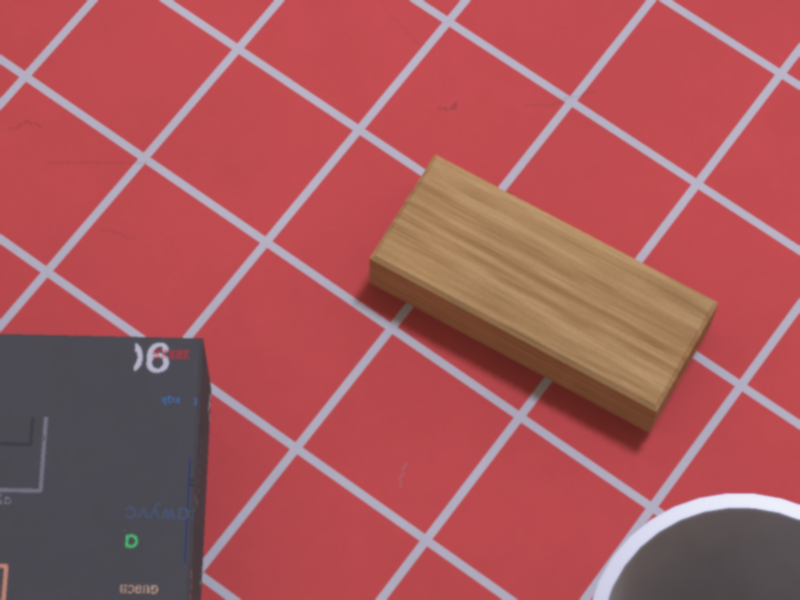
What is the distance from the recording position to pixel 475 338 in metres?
0.655

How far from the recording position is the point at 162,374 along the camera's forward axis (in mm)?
612

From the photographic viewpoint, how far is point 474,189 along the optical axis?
0.653 metres

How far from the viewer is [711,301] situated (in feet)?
2.107

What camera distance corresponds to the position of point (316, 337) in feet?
2.154

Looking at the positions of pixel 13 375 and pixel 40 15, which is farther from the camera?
pixel 40 15

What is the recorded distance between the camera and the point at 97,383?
611 mm

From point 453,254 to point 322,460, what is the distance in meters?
0.062

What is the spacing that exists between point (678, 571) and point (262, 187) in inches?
6.85

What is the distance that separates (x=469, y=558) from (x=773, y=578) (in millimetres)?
98

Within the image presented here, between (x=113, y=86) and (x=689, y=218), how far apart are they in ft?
0.520

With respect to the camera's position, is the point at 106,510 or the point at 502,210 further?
the point at 502,210

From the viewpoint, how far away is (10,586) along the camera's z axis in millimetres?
592

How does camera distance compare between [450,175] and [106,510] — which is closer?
[106,510]

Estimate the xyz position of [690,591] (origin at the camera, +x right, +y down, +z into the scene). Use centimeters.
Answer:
(6.6, 6.6, 57.5)

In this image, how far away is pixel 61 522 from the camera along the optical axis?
0.598 meters

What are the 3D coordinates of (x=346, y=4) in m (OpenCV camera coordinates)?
(-0.015, -0.081, 0.694)

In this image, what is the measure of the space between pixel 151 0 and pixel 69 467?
15.2 cm

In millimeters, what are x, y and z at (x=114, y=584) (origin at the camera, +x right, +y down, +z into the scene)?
(-67, 66, 592)

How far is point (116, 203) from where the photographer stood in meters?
0.670

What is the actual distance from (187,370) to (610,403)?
0.110 metres
